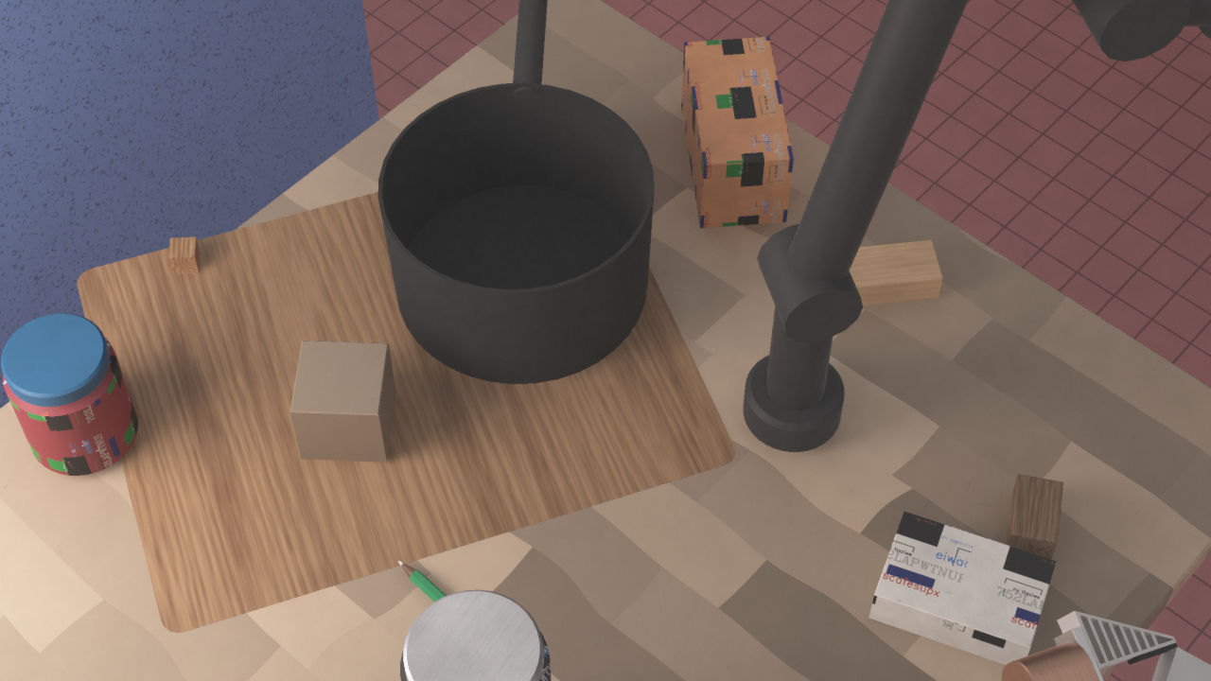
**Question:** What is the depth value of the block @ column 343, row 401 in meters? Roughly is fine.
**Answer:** 1.3 m

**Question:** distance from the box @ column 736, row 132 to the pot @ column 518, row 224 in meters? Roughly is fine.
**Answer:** 0.2 m

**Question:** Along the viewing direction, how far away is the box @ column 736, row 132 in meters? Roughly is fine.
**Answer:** 1.5 m

